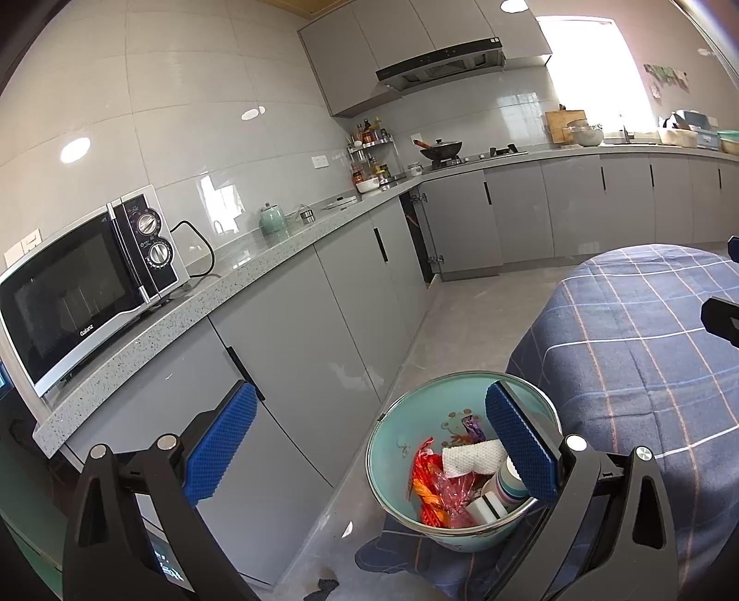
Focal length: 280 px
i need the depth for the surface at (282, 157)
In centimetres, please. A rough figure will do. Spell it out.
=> one hundred forty-nine centimetres
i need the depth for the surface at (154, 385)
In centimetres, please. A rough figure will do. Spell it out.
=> thirty-eight centimetres
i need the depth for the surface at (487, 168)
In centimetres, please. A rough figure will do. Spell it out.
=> one hundred fifty-three centimetres
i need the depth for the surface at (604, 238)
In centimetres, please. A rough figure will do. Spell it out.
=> one hundred thirty-nine centimetres
